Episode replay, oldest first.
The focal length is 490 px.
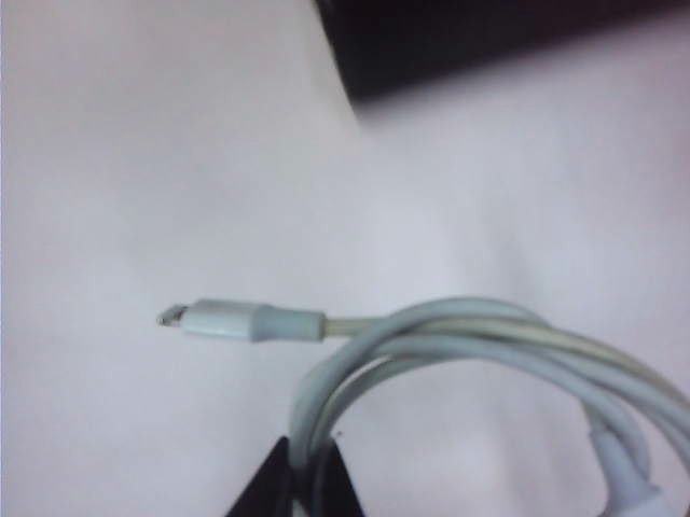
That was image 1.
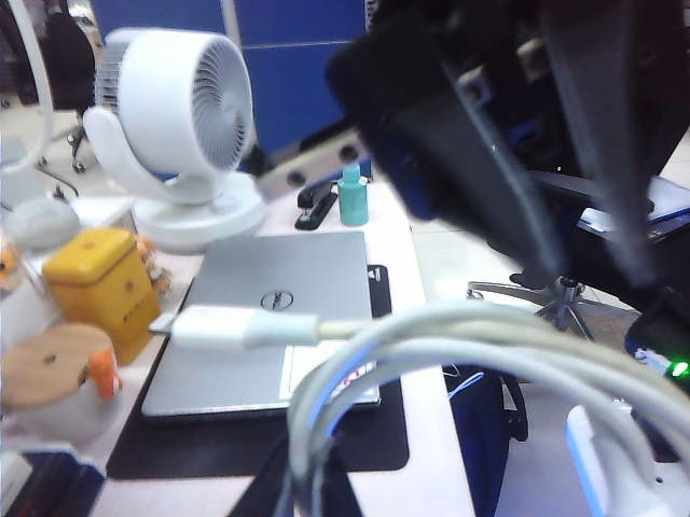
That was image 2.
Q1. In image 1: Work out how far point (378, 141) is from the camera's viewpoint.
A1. 165 millimetres

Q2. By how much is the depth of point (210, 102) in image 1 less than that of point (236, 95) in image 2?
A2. 549 millimetres

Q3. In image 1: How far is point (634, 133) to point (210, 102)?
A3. 141 millimetres

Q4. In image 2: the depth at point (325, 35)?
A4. 2231 millimetres

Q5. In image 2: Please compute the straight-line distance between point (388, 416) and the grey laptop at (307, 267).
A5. 250 millimetres

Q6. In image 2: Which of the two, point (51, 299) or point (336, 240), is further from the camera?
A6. point (336, 240)

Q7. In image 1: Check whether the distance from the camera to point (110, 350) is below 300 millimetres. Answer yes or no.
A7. yes

